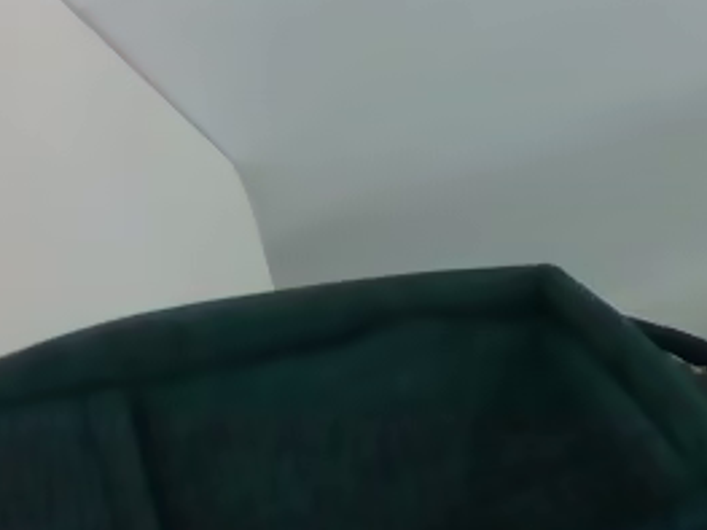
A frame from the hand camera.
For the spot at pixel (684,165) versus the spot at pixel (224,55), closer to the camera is the spot at pixel (224,55).
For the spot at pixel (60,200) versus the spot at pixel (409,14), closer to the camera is the spot at pixel (60,200).
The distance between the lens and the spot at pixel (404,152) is ninety-one centimetres.
